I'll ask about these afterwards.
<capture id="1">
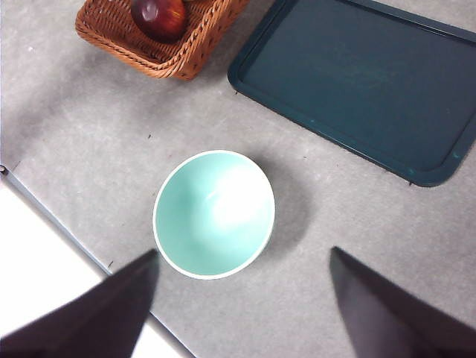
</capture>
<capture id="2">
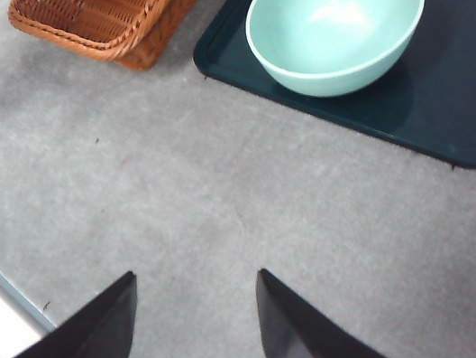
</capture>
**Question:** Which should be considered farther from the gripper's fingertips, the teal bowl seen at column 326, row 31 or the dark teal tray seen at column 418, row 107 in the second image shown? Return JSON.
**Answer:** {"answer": "teal bowl"}

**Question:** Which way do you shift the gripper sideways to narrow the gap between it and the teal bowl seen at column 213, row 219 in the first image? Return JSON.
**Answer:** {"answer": "left"}

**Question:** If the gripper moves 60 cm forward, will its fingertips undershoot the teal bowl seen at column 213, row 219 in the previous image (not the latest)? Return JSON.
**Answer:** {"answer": false}

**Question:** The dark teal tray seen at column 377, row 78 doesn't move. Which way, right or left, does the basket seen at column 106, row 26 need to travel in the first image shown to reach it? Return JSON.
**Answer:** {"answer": "right"}

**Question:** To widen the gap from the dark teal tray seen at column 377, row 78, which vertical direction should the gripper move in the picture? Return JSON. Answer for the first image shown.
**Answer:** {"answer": "down"}

